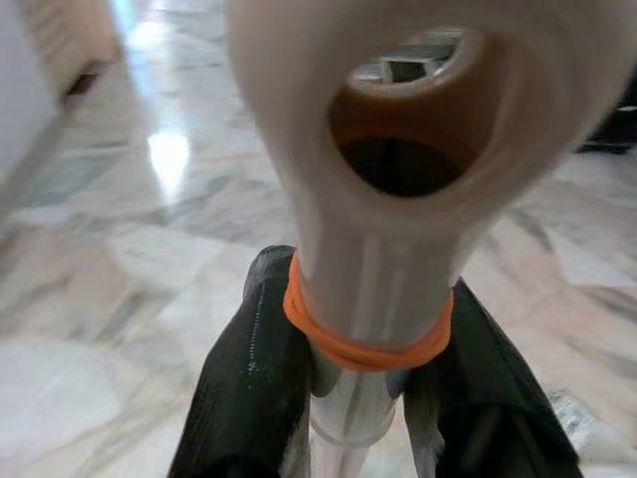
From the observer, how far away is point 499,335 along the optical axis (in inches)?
3.22

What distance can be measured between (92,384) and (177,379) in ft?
0.57

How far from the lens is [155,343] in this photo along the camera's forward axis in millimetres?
923

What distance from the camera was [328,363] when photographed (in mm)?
68

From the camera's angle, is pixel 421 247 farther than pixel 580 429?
No

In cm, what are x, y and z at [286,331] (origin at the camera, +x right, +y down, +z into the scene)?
(-0.6, 1.5, 6.7)

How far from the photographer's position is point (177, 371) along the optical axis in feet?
2.88

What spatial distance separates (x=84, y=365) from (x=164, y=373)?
0.579ft

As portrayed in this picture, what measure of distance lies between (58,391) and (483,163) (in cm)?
101.6

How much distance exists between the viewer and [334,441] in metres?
0.10

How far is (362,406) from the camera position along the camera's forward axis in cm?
8.3

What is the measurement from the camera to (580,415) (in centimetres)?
80.8

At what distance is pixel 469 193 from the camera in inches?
2.56

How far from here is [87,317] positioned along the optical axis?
3.149 ft

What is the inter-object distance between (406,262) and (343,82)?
3.0cm

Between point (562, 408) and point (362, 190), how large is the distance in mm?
959

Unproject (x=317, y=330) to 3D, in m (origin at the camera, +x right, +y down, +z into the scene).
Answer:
(-0.001, 0.014, 0.064)

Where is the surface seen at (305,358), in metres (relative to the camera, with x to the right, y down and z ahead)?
(-0.003, 0.019, 0.066)

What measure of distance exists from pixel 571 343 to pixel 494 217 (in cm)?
110.5

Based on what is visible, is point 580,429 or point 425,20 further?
point 580,429
